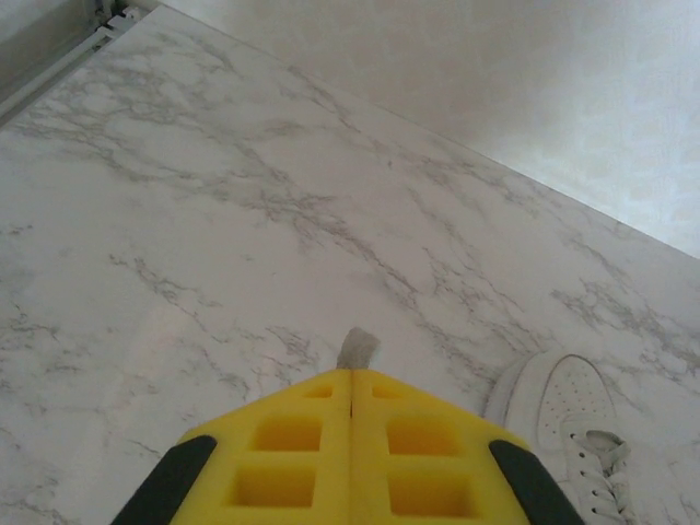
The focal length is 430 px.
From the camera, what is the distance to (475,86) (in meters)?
0.486

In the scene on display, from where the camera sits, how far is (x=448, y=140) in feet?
1.802

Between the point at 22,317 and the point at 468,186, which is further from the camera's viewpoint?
the point at 468,186

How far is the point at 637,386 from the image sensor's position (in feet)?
1.444

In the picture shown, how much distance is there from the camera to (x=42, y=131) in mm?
383

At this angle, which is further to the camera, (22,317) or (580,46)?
(580,46)

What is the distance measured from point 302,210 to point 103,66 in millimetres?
261

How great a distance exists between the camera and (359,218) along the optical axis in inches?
17.39

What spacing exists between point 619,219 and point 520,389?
13.74 inches

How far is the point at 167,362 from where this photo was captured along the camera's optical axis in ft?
1.043

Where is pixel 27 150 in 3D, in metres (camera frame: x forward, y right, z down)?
(0.370, -0.280, -0.096)

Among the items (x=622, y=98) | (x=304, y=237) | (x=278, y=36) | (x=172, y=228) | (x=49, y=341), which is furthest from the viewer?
(x=278, y=36)

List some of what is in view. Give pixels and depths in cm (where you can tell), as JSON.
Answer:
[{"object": "white marble tabletop", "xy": [219, 218], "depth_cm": 39.2}, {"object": "thin white lace", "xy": [358, 348]}]

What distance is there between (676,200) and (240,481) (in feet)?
2.088

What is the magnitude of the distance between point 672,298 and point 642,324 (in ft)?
0.262

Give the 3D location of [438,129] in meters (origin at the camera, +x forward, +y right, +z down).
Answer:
(0.546, 0.114, -0.167)

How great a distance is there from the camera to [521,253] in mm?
486

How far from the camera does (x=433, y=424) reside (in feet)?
0.235
